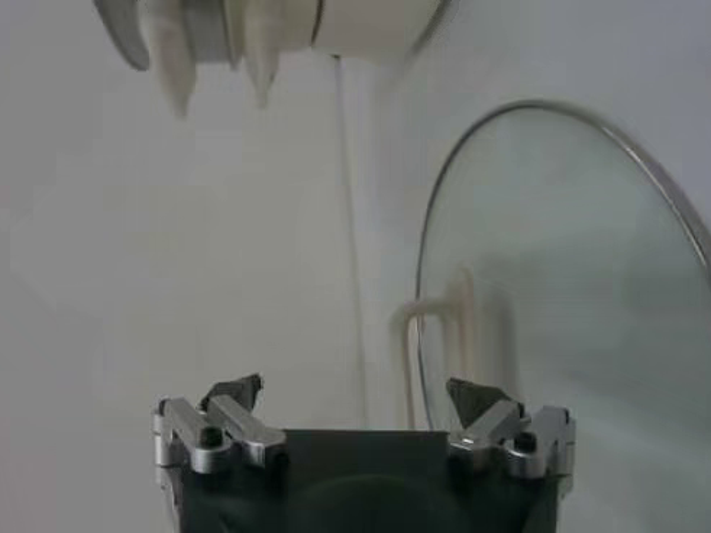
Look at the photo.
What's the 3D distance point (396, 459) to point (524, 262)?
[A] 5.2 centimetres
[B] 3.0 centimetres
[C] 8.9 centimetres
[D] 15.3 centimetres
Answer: [D]
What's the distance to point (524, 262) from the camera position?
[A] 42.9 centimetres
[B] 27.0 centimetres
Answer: [B]
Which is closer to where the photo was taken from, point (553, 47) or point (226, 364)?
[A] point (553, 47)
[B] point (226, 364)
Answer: [A]
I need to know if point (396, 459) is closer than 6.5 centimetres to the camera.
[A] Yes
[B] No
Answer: [B]
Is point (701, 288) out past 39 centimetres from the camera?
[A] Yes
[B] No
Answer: [B]
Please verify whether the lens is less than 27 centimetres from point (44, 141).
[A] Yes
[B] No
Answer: [B]
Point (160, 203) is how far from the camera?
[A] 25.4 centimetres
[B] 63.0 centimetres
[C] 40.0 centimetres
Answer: [B]
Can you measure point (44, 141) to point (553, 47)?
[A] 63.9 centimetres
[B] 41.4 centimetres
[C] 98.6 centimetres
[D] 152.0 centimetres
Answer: [A]
